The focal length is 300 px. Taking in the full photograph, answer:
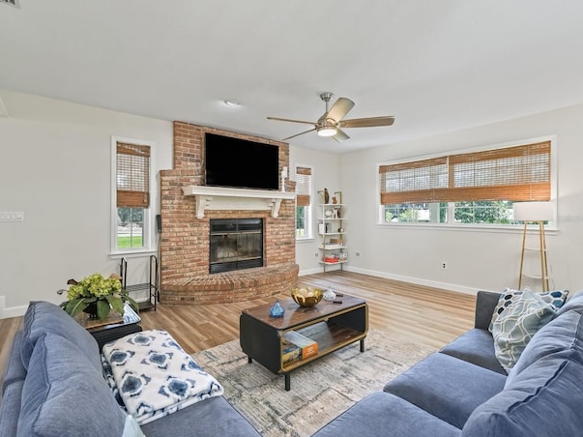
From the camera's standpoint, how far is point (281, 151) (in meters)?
5.72

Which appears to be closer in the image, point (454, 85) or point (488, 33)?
point (488, 33)

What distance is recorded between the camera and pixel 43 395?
80 cm

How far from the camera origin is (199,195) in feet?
14.9

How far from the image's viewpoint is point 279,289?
4961mm

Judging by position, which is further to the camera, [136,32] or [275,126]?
[275,126]

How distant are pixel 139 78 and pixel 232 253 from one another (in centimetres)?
302

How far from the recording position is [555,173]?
4.05 metres

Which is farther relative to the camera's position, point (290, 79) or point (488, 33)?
point (290, 79)

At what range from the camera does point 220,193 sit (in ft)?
15.3

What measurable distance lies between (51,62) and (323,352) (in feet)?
11.7

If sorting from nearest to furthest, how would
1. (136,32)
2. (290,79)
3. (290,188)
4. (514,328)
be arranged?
(514,328) < (136,32) < (290,79) < (290,188)

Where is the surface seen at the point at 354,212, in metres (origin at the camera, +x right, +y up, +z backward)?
(1.37, 0.14, -6.58)

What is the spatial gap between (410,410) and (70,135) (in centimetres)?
451

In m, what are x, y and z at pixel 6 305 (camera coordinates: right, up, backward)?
(-3.31, -1.02, -3.38)

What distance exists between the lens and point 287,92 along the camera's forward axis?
3357 millimetres

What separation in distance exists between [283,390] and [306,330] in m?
0.72

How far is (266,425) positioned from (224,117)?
12.3 ft

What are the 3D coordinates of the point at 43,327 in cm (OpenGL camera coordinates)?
(-100, -44, -118)

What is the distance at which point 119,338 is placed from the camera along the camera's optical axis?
6.51 feet

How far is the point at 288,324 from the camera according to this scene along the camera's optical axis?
226cm

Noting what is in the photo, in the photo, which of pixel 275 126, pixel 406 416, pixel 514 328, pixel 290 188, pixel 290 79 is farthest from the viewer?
pixel 290 188

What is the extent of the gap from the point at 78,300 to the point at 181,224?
2.57m
